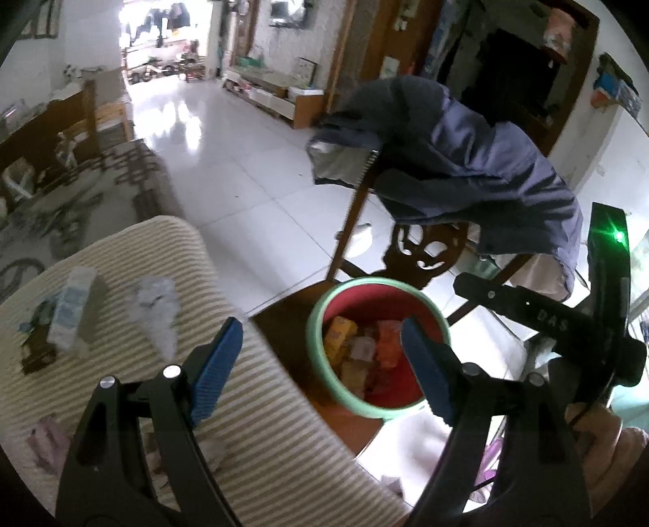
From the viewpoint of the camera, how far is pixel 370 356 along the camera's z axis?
0.466 meters

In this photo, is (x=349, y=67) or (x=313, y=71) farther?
(x=313, y=71)

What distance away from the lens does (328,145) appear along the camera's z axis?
21.26 inches

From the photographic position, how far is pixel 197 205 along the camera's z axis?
1.384 meters

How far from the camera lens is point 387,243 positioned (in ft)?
4.700

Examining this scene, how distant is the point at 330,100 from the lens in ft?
7.010

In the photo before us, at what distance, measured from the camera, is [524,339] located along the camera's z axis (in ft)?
3.889

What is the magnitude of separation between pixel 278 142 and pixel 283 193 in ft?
2.516

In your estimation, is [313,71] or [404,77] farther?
[313,71]

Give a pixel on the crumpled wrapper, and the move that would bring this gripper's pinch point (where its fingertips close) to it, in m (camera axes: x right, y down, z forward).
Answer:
(156,307), offset (-0.164, 0.018, 0.072)

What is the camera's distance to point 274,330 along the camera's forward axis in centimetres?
57.3

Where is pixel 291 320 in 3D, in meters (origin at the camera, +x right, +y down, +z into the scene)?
(-0.079, 0.163, 0.600)

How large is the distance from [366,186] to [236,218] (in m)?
1.034

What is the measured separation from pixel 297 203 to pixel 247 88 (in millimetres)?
2124

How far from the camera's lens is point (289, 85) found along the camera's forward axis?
2.153 meters

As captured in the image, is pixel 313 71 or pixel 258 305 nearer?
pixel 258 305

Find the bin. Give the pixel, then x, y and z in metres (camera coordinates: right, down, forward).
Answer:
[320,314], at (-0.004, 0.088, 0.357)

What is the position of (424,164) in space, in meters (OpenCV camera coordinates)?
(0.179, -0.156, 0.392)

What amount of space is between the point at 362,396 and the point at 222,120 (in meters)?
2.709
